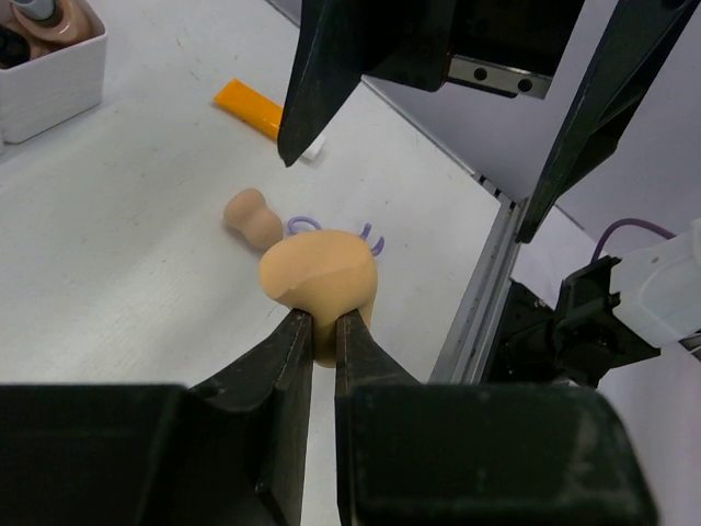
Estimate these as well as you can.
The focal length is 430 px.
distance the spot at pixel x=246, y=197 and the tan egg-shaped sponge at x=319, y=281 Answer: Around 251 millimetres.
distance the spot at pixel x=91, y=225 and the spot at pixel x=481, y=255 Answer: Around 410 millimetres.
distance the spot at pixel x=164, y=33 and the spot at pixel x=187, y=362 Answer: Around 348 millimetres.
